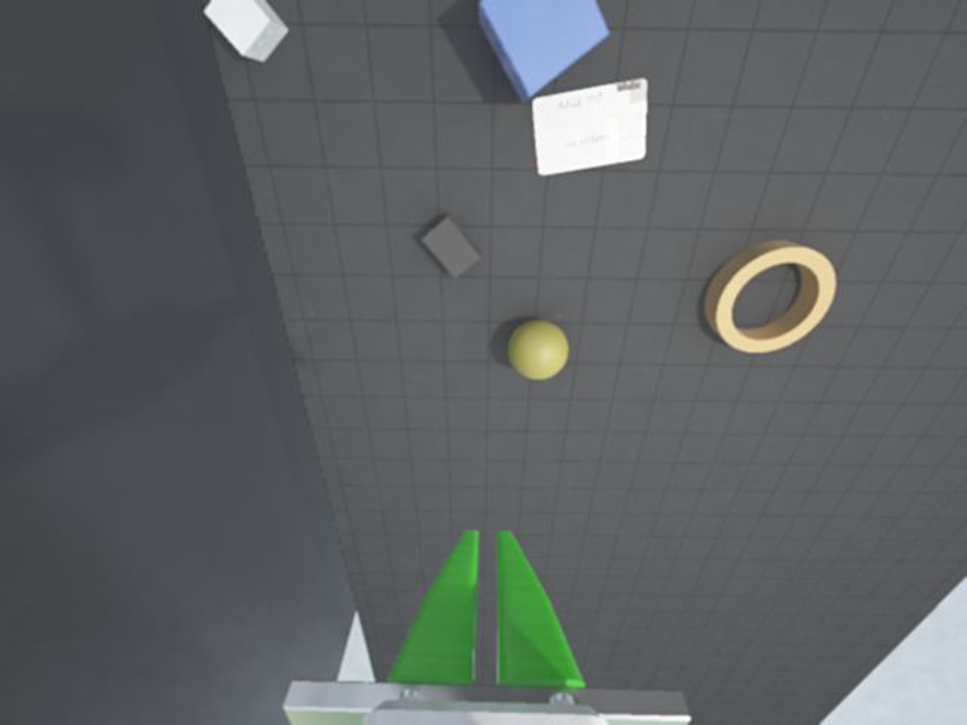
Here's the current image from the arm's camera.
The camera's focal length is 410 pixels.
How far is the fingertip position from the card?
approx. 0.32 meters
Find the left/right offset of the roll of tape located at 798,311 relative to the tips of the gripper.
0.29 meters to the right
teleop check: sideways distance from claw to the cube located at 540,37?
0.03 meters to the right
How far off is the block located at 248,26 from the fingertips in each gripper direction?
0.16 meters to the left, 0.19 meters up, 0.25 meters forward
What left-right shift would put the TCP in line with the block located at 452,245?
0.03 meters to the left
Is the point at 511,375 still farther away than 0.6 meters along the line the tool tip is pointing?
no
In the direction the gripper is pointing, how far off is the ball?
approx. 0.23 meters
